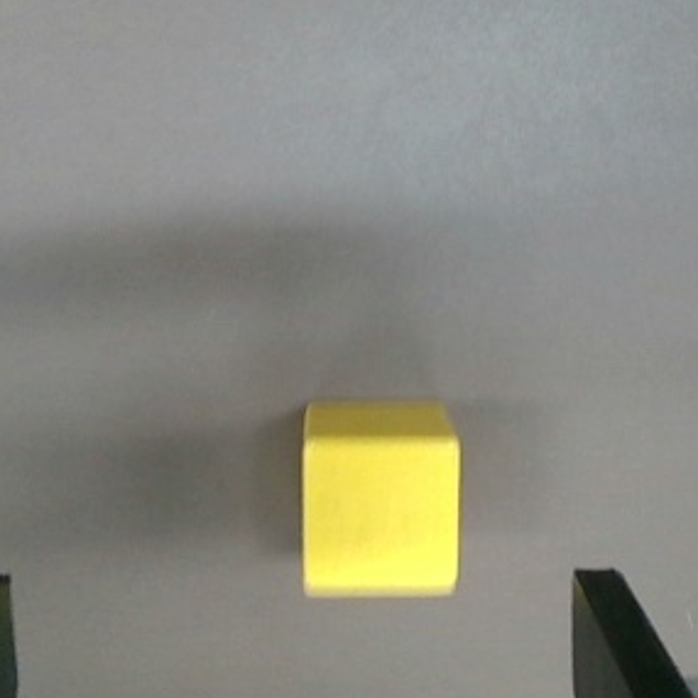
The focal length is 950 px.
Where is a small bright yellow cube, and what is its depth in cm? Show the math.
Position in the image: (380, 459)
Edge pixels: (382, 402), (382, 593)
Size in the image = 593 - 402 = 191 px
Real size ≈ 6.4 cm
Depth = focal length · real size / size in the image = 950 · 6.4 / 191 = 31.8 cm
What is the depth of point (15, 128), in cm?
33.5
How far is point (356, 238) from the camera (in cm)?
34.1
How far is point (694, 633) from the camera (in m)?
0.36
